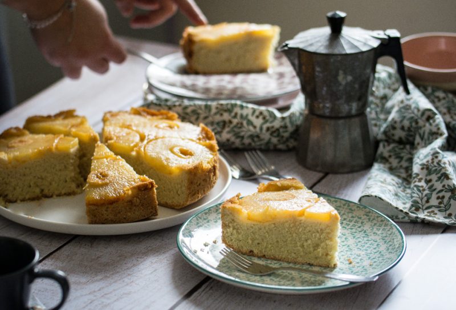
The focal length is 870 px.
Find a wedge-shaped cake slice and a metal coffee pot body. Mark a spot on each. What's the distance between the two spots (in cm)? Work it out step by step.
Wedge-shaped cake slice: pixel (283, 224), depth ≈ 78.1 cm
Metal coffee pot body: pixel (339, 92), depth ≈ 94.3 cm
Offset across the image ≈ 14.9 cm
Depth offset = 94.3 - 78.1 = 16.2 cm
Straight-line distance = √(offset across the image² + depth offset²) = √(14.9² + 16.2²) = 22.0 cm
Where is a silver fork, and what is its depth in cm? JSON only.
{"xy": [269, 270], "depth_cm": 76.8}
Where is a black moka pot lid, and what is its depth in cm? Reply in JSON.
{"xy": [334, 38], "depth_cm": 92.9}
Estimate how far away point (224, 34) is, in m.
1.267
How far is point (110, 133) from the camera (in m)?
0.948
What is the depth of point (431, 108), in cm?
98.2
